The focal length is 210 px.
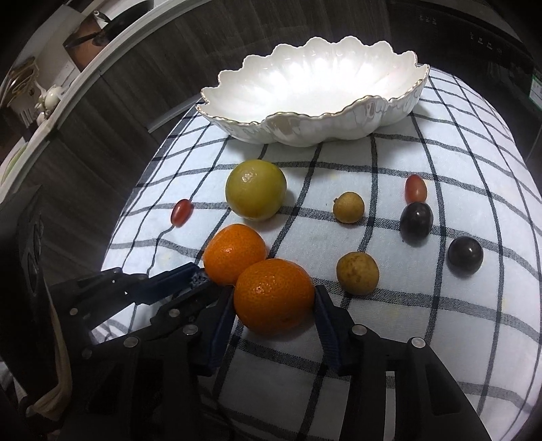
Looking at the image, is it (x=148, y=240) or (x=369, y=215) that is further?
(x=148, y=240)

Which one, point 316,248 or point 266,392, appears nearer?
point 266,392

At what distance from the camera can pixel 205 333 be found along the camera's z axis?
7.4cm

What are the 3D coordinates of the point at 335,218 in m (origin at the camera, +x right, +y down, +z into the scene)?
(0.047, -0.012, 0.155)

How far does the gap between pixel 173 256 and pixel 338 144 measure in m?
0.199

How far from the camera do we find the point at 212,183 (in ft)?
0.728

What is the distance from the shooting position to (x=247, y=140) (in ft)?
0.617

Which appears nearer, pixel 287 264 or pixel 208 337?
pixel 208 337

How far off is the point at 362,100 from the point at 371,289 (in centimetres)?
12.1

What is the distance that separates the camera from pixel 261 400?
0.344 feet

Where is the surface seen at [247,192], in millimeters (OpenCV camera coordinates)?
(-19, -29, 144)

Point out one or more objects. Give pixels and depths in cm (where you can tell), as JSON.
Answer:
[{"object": "yellow-green citrus", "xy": [256, 189], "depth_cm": 14.3}, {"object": "pan", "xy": [125, 21]}]

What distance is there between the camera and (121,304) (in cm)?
11.7

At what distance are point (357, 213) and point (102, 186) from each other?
111.4 cm

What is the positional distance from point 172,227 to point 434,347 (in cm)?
25.7

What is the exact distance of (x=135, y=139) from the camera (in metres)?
0.655

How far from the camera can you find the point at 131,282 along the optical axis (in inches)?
4.88

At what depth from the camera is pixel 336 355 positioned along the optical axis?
0.217 ft
